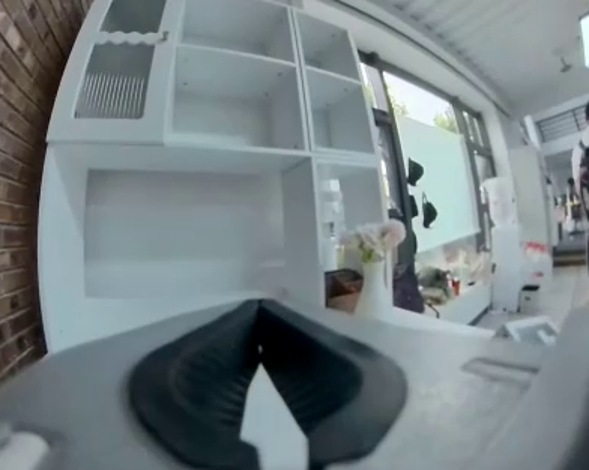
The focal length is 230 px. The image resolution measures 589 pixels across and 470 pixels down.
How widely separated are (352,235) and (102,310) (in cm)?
74.0

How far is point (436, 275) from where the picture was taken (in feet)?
5.630

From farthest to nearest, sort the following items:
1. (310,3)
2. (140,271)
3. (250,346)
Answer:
(310,3)
(140,271)
(250,346)

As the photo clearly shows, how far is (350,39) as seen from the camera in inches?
28.54

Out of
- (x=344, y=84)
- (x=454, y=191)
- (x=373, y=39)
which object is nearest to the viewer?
(x=344, y=84)

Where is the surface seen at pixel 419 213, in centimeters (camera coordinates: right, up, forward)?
(107.4, 14.7, 187.5)

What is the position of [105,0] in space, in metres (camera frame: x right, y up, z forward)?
(-0.529, 0.668, 0.288)

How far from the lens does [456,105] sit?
2406 mm

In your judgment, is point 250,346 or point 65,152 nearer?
point 250,346

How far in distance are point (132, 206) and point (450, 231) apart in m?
2.582

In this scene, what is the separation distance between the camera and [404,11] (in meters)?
1.362

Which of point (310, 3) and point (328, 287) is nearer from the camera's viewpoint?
point (328, 287)

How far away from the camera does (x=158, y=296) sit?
67.6cm

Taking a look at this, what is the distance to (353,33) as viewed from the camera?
54.97 inches

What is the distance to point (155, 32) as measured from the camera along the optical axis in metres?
0.399

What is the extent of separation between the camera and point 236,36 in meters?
0.694

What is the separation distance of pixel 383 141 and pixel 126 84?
1.767 meters

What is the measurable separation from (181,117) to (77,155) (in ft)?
1.214

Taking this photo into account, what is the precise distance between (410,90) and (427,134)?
48.1 cm

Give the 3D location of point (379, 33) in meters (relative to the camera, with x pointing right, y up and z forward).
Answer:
(0.787, 1.592, 1.398)

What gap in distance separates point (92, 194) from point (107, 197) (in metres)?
0.055

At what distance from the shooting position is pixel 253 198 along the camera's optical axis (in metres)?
0.829

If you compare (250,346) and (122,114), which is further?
(122,114)
